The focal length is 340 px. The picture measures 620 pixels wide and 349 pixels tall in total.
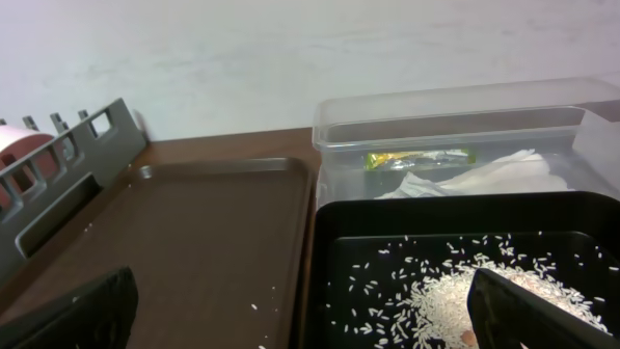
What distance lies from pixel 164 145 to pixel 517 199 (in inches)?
22.07

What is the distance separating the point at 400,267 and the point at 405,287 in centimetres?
2.3

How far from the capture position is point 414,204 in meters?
0.338

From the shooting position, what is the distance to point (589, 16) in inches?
20.42

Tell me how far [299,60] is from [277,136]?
0.134 m

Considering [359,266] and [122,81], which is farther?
[122,81]

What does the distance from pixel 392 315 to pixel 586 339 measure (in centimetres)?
22.8

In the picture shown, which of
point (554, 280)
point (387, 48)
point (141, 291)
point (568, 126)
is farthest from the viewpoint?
point (387, 48)

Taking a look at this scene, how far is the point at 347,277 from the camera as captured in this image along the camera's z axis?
30.9 centimetres

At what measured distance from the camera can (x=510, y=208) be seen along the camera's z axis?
12.97 inches

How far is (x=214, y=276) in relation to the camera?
12.87 inches

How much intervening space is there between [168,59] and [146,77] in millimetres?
55

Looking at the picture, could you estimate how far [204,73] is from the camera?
573mm

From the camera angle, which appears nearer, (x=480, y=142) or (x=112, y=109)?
(x=480, y=142)

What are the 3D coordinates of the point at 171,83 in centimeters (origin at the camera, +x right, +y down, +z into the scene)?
(-24.4, -16.0, 58.3)

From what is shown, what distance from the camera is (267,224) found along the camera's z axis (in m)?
0.389

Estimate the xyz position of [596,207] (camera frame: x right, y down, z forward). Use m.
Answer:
(0.261, 0.030, 0.313)

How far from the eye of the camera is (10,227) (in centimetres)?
35.5

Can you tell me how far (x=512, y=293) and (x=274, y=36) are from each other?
537 millimetres

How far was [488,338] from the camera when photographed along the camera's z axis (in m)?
0.087

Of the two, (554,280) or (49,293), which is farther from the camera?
(49,293)

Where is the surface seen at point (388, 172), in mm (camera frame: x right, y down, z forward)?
(98, -2, 426)

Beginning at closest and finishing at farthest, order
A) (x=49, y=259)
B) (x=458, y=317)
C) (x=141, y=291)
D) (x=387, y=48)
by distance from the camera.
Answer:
(x=458, y=317) < (x=141, y=291) < (x=49, y=259) < (x=387, y=48)
